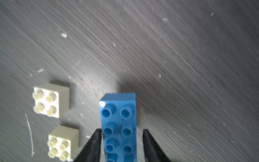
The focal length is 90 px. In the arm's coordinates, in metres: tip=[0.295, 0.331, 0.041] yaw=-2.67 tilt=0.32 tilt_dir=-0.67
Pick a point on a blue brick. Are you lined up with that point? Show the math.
Blue brick: at (118, 112)
Where the gripper would land: (130, 133)
Offset right in the picture ≈ -0.009 m
Offset up in the picture ≈ 0.030 m
Picture right, in the arm's axes = (cos(yaw), sin(yaw)) = (cos(-2.67), sin(-2.67)) = (-0.891, -0.454)
Picture up, in the arm's axes = (-sin(yaw), cos(yaw)) = (0.454, -0.891)
Move = offset right * picture right + offset up * picture up = -0.009 * (-0.891, -0.454) + 0.030 * (0.454, -0.891) = (0.022, -0.023) m
New position = tip + move = (0.295, 0.331) + (0.022, -0.023) = (0.317, 0.308) m
Distance to move = sqrt(0.022^2 + (-0.023)^2) = 0.032 m
Lined up (within 0.02 m)? 0.032 >= 0.02, so no
